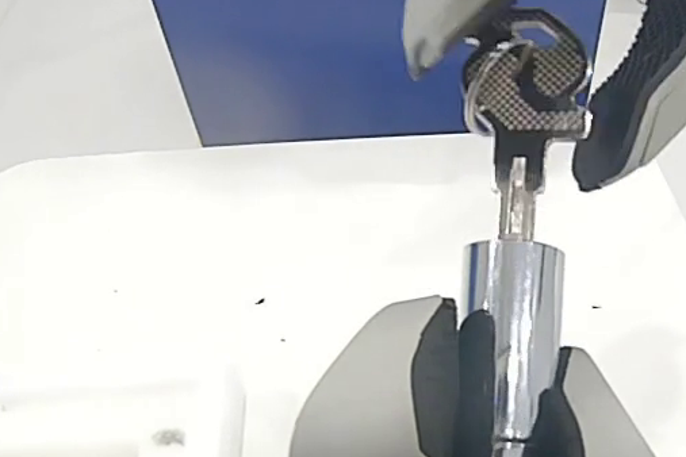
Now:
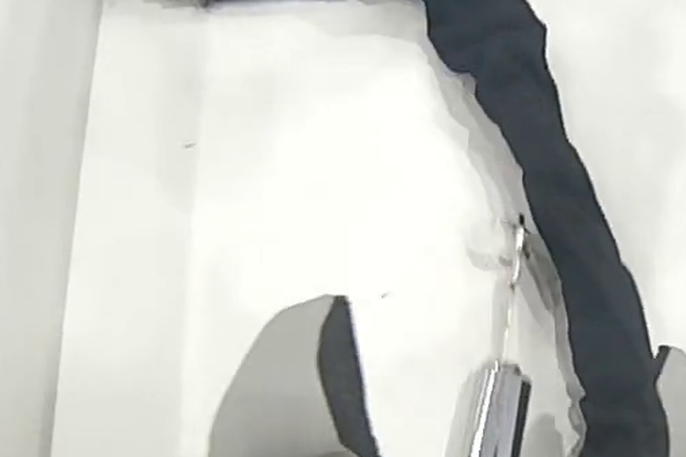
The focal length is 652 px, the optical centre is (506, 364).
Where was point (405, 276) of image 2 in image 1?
out of view
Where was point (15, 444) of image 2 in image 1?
out of view
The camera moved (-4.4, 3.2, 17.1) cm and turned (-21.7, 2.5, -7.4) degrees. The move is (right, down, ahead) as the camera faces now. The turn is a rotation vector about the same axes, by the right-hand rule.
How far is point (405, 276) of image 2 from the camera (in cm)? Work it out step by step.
Same point in image 1: out of view, so can't triangulate
Depth ≈ 20.1 cm
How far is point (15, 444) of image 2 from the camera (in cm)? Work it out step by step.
Same point in image 1: out of view, so can't triangulate
Depth ≈ 15.9 cm
